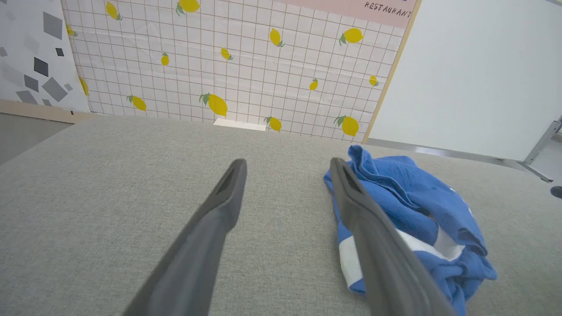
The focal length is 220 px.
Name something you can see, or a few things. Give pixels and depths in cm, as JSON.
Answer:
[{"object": "garment", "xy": [408, 210], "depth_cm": 21.2}]

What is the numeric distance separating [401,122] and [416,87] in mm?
188

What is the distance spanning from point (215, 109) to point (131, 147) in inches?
24.88

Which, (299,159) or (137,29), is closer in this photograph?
(299,159)

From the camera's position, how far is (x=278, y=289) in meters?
0.177

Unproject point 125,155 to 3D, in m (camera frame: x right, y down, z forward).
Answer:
(-0.219, 0.009, 0.295)

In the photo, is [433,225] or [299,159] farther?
[299,159]

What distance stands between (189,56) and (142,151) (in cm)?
63.1

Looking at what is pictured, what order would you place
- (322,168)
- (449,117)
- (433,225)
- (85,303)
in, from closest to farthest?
(85,303) < (433,225) < (322,168) < (449,117)

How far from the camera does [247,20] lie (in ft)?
2.452

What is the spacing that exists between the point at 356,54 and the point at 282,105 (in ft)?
1.124

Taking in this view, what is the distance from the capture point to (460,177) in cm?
39.3

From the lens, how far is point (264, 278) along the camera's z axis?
0.182 metres

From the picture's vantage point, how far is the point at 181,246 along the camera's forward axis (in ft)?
0.203

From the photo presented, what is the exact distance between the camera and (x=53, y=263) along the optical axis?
0.164 metres

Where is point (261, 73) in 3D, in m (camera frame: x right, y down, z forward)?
(-0.074, -0.299, 0.842)

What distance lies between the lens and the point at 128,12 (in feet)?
2.386

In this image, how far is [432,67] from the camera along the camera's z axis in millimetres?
991
